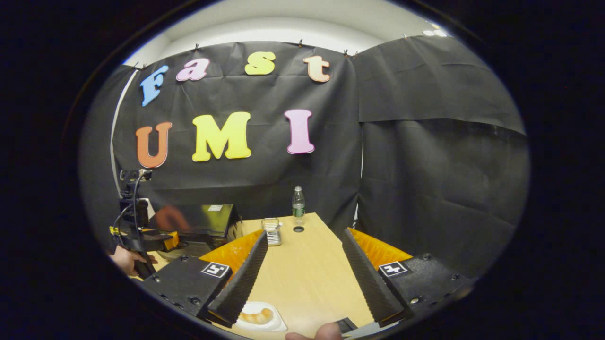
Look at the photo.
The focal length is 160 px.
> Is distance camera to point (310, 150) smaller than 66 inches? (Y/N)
Y
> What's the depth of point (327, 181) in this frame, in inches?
39 inches
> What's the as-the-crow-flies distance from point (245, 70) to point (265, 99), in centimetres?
31 centimetres
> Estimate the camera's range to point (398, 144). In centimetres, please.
72 centimetres
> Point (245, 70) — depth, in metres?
0.72 metres
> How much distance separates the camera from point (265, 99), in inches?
33 inches
